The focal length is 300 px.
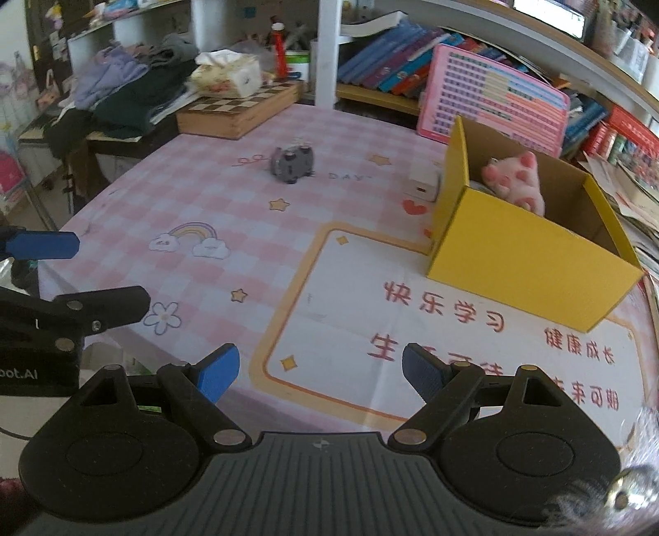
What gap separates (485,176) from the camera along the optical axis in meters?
0.36

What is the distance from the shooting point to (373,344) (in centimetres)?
26.7

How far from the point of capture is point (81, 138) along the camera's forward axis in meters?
0.53

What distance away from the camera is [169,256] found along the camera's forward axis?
319mm

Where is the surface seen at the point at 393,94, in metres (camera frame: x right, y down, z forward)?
(0.179, -0.424, 0.623)

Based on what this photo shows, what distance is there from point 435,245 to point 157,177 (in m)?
0.42

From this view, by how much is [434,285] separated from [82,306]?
12.15 inches

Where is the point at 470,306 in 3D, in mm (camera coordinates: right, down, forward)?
(162, 34, 298)

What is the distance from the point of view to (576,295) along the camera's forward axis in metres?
0.25

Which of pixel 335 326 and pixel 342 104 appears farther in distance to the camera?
pixel 342 104

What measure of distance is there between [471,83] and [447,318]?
50.9 cm

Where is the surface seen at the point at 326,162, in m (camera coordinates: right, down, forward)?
(0.014, -0.175, 0.462)

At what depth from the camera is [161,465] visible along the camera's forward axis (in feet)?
0.14

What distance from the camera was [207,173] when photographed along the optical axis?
430mm

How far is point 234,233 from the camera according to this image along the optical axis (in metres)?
0.35

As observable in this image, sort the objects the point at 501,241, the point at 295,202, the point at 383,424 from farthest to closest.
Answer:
the point at 295,202
the point at 501,241
the point at 383,424

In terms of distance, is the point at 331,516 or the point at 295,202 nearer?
the point at 331,516

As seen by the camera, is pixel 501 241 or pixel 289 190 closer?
pixel 501 241

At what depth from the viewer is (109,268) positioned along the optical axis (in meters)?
0.30

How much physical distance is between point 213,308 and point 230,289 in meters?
0.03

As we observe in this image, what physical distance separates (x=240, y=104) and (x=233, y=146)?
0.330 feet

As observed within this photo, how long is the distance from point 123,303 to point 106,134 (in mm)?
625

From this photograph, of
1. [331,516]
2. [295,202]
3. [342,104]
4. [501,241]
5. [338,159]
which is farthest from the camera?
[342,104]
